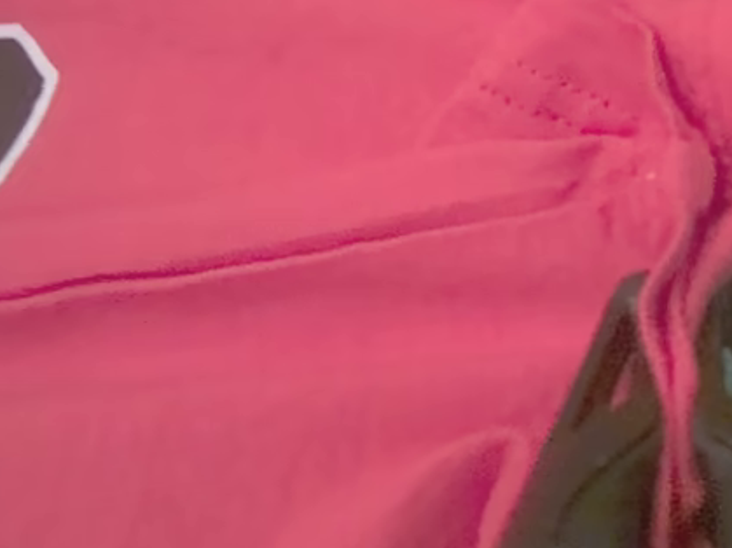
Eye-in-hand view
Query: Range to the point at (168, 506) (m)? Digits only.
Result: 0.159
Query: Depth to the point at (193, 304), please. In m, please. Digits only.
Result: 0.160
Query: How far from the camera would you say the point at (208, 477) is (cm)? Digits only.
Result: 15.6
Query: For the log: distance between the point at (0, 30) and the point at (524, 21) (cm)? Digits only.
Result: 10.5
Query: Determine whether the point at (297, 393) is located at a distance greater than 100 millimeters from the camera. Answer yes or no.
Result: yes
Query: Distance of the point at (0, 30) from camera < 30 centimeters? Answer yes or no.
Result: yes
